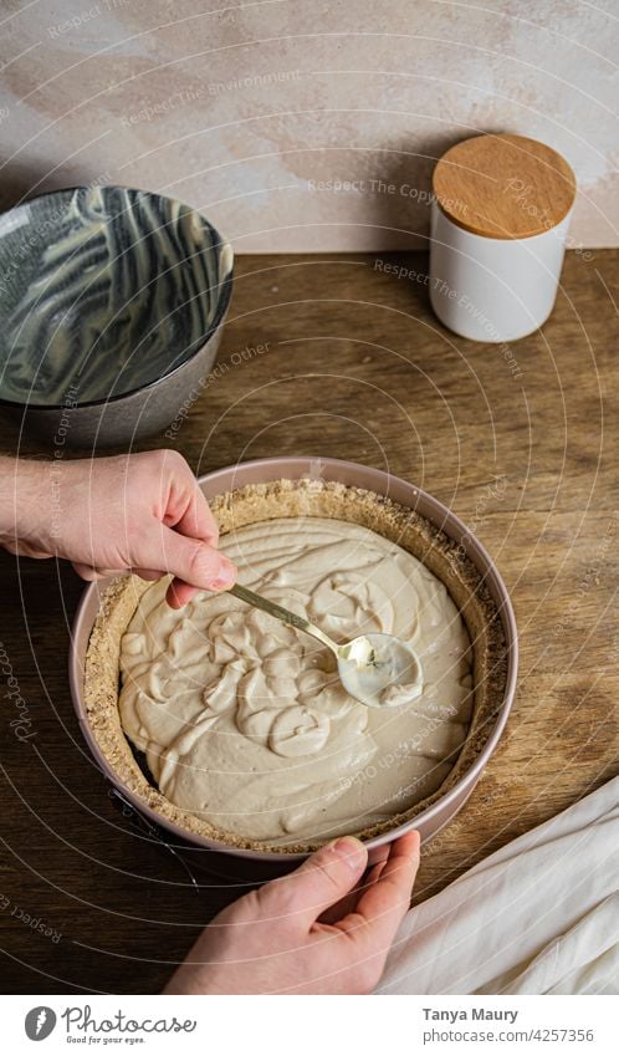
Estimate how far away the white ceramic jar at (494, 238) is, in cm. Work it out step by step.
Endpoints: (499, 132), (499, 344)
Actual size ≈ 19.8 cm
Apparent size = 344 - 132 = 212 px
Focal length ≈ 1070 px
Depth = focal length · actual size / apparent size = 1070 · 19.8 / 212 = 99.9 cm
